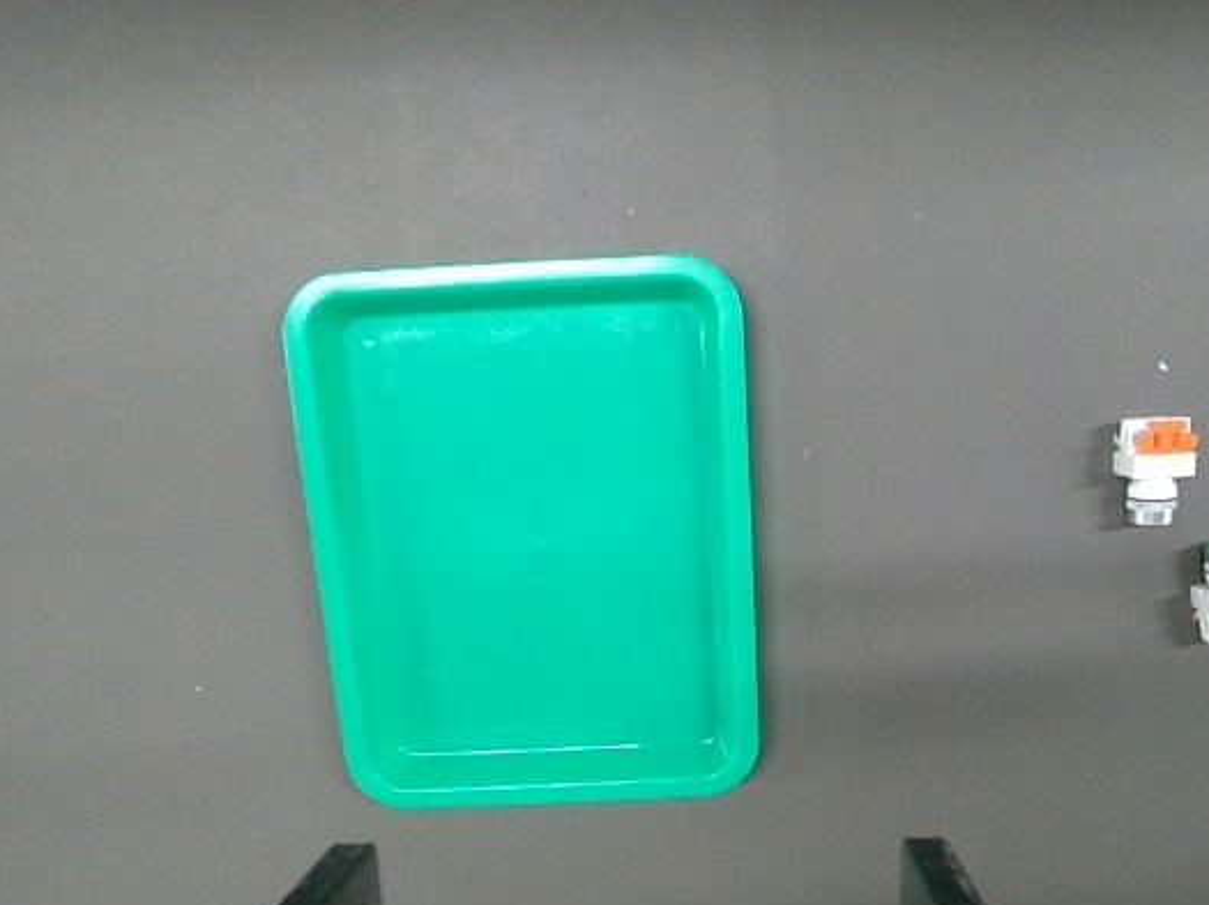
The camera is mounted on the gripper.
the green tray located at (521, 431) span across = 26.0 cm
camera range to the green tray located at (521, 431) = 54.7 cm
